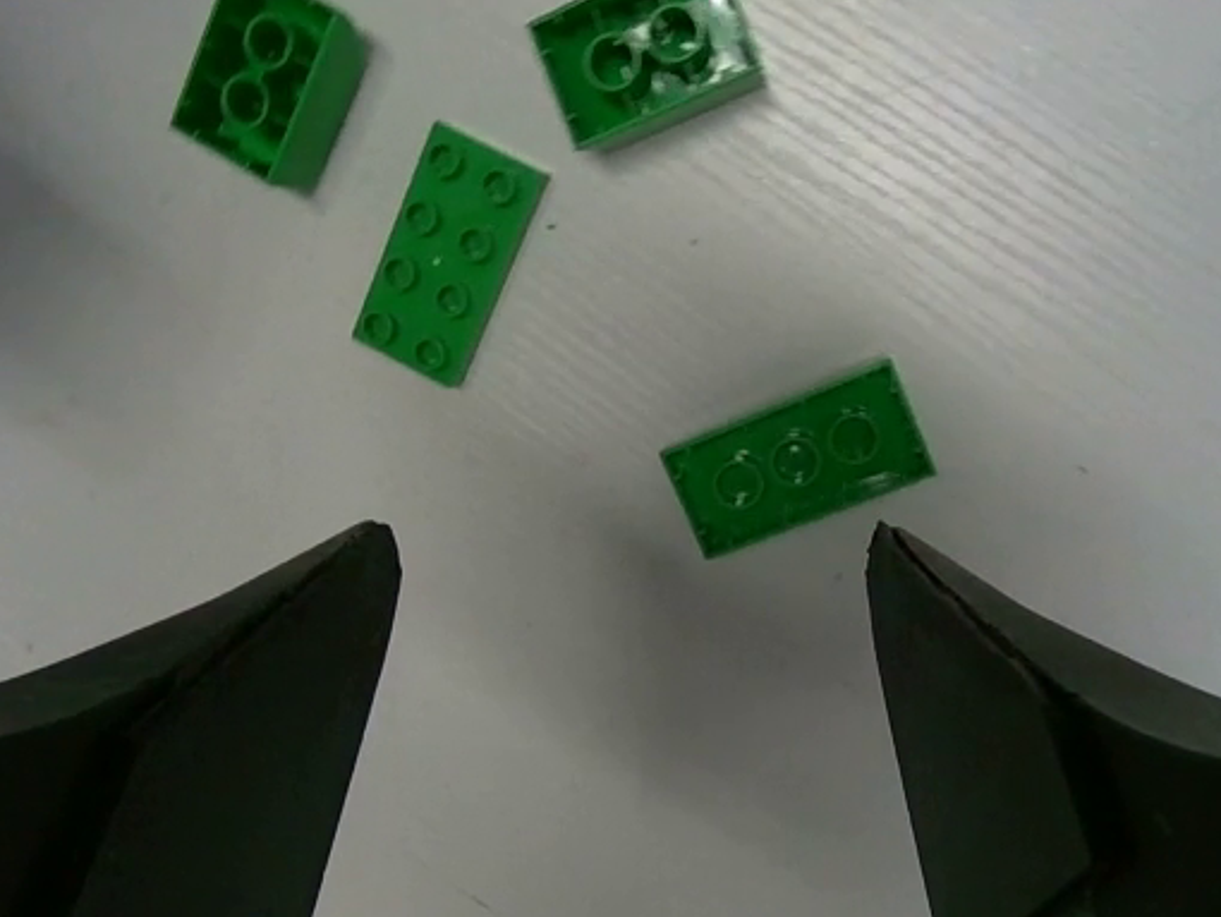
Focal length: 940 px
Direction check: does moving the green brick at (470, 202) to the green lego at (657, 46) mean going left or right in the image?
A. left
B. right
B

Is the width of the green brick at (470, 202) too great for fingers that open to 22 mm?
A. No
B. Yes
B

Toward the green brick at (470, 202) in the image: is the green lego at (657, 46) moved up or down?
A. up
B. down
B

